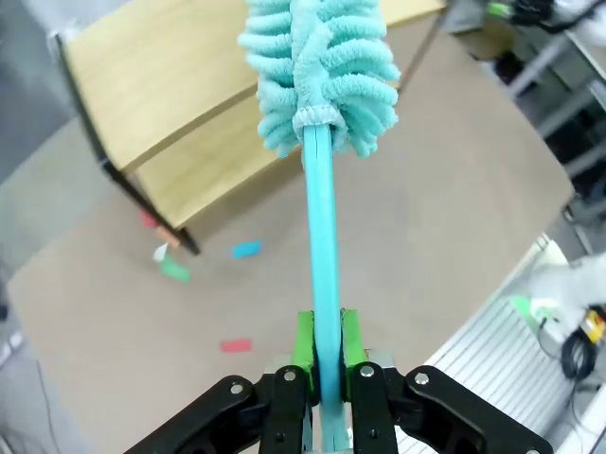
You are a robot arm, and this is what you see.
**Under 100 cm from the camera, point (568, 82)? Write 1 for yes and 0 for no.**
0

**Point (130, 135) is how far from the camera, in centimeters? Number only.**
24.7

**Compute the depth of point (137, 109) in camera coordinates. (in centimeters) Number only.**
25.3

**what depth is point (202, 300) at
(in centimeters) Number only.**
54.8

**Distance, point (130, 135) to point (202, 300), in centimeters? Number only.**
35.8

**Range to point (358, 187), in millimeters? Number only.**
623

